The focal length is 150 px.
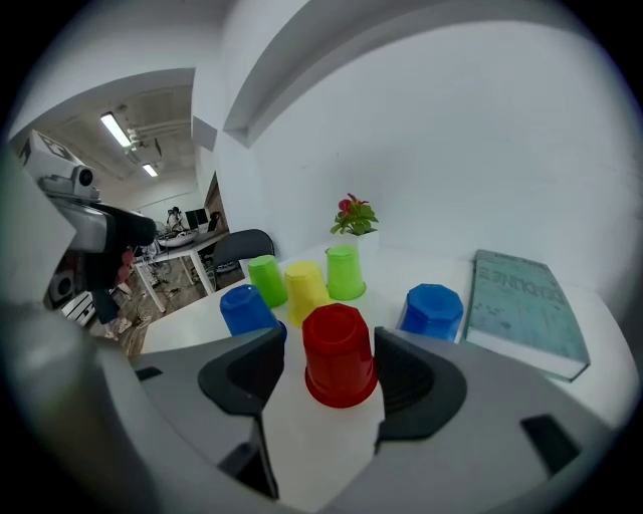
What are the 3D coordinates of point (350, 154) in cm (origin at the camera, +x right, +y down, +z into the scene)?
(7.3, -29.7, 39.6)

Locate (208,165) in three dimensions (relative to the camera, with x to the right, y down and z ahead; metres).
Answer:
(-1.555, -1.204, 1.561)

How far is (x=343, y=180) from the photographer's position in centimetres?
45.1

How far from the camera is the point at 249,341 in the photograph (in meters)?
0.06

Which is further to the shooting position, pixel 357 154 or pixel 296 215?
pixel 296 215

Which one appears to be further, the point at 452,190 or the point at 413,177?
the point at 413,177

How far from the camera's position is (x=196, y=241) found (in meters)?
1.16

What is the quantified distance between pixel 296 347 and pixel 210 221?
3.43 metres

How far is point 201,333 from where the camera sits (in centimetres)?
19.9

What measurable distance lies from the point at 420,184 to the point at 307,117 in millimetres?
456

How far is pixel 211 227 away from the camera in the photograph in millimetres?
2647

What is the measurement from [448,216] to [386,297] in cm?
24.2

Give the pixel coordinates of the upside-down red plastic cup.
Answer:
(339,352)

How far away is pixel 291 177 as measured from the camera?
62.5cm

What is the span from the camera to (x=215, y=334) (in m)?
0.20

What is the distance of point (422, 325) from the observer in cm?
9.9

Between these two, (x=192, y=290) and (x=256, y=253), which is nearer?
(x=256, y=253)

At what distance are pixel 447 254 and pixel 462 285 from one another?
12.5cm
